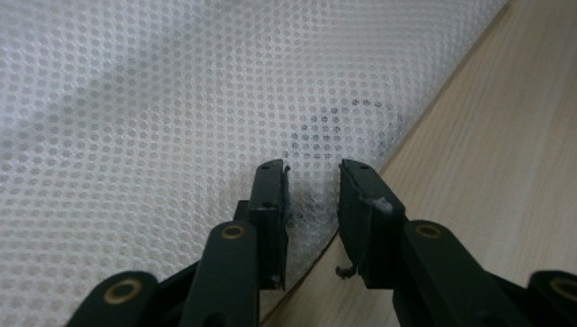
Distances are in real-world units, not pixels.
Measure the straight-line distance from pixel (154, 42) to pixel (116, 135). Measured in 3D, the distance from pixel (154, 42) to pixel (116, 135) is 5.6 centimeters.
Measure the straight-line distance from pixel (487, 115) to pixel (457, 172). Measured in 3D, the distance from pixel (487, 115) to pixel (457, 172) is 3.7 centimeters.
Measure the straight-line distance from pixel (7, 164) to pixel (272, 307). Measured in 3D, the distance from pixel (7, 164) to pixel (272, 307) is 11.3 centimeters.
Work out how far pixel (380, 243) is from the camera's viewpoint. The camera sees pixel (380, 243) at a depth of 7.1 centimeters.
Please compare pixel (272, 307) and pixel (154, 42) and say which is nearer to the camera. Comparing pixel (272, 307) with pixel (154, 42), the nearer to the camera is pixel (272, 307).
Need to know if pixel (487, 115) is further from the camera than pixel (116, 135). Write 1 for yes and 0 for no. 1
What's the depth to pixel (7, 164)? The depth of pixel (7, 164) is 11.2 centimeters.
